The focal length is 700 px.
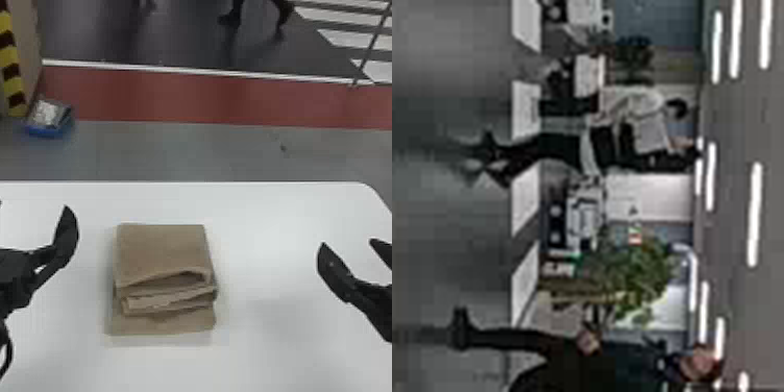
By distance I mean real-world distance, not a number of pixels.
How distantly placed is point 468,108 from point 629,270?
205.64 inches

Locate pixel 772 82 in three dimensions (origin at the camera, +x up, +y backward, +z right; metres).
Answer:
(1.294, -8.214, 2.097)

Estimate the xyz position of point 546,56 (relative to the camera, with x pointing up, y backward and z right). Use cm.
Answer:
(179.2, -912.0, -56.0)

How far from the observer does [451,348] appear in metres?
4.58

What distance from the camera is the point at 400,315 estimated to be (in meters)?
3.54

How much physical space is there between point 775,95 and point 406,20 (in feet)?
17.44

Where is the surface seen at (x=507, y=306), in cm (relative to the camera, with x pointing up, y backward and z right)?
(-105.7, -666.7, -78.6)

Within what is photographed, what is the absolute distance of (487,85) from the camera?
558.8cm

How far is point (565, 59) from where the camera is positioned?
1095.0 cm

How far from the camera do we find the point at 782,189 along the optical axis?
7.51 metres

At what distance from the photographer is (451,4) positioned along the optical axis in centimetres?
439.5

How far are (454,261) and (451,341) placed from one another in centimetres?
53.8

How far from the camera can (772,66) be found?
8.25m

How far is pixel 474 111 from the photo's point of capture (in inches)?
203.45

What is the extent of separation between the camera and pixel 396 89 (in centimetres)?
343.3

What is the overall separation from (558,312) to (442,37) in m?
5.91
